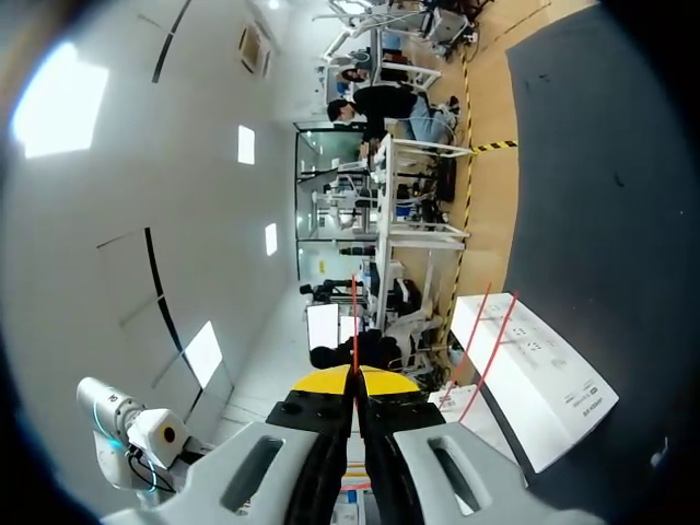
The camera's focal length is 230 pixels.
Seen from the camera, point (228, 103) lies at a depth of 2.14 metres.
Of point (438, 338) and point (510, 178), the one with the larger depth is point (438, 338).
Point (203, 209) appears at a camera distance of 2.18 metres.
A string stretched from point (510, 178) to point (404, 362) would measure 1.58 metres.
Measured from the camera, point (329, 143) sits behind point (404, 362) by 3.64 metres.
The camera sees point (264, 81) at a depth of 2.94 metres.
